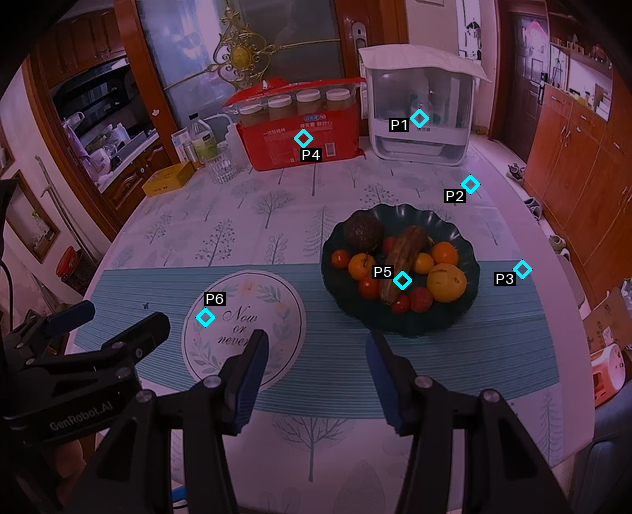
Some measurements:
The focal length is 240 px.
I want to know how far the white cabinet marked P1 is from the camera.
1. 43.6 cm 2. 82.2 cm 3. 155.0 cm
1. 43.6 cm
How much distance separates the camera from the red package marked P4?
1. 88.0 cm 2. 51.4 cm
2. 51.4 cm
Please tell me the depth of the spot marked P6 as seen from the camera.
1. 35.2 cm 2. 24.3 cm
1. 35.2 cm
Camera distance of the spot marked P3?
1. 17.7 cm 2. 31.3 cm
2. 31.3 cm
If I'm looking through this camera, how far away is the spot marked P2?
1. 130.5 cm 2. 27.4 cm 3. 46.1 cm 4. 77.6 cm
3. 46.1 cm
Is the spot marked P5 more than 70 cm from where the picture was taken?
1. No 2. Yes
1. No
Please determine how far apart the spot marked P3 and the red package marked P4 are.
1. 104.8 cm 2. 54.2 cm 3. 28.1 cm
2. 54.2 cm
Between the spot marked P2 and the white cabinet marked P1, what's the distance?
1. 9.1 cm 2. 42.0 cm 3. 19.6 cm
3. 19.6 cm
